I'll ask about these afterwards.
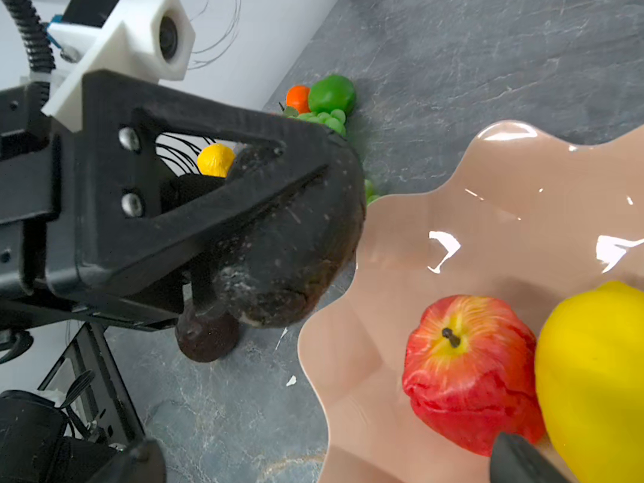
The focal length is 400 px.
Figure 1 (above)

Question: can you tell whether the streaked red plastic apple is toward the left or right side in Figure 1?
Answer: right

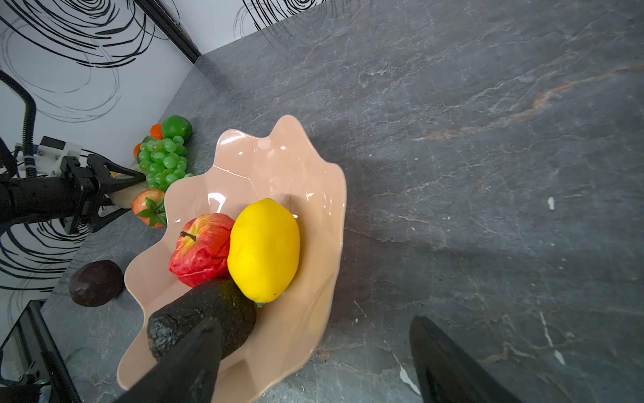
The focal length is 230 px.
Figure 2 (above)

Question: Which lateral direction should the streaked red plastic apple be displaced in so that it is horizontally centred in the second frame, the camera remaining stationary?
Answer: right

